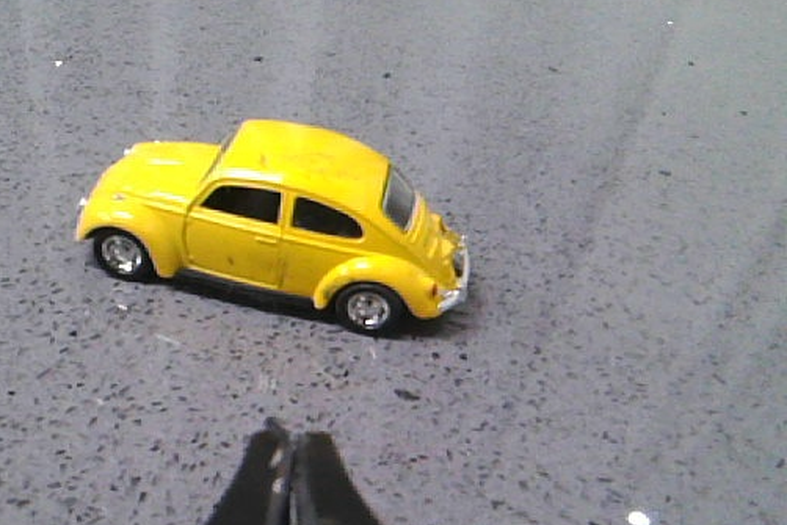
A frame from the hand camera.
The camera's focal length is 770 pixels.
To aim the arm at the whole beetle, jog it 3 millimeters to the left and 14 millimeters up.
